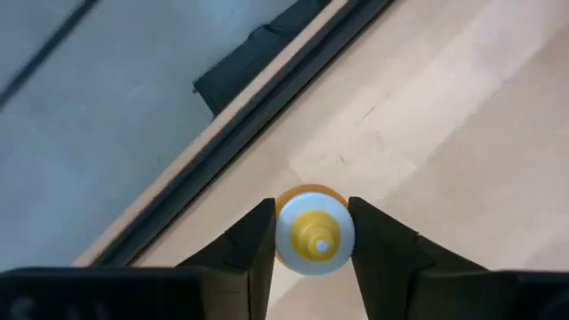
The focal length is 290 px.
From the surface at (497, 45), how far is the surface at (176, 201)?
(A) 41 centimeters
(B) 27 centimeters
(B) 27 centimeters
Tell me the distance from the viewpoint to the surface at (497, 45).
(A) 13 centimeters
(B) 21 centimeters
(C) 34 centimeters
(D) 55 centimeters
(B) 21 centimeters
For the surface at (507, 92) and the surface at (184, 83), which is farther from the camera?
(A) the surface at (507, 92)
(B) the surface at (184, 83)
(B) the surface at (184, 83)
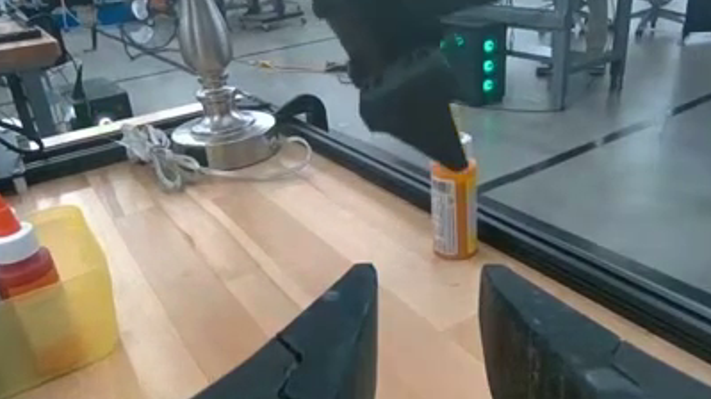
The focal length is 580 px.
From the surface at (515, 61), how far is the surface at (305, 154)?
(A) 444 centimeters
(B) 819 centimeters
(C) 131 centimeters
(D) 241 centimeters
(A) 444 centimeters
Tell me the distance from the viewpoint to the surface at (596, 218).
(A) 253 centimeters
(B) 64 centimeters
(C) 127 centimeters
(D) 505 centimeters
(A) 253 centimeters
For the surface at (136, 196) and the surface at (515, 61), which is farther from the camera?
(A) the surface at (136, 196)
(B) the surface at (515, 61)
(B) the surface at (515, 61)
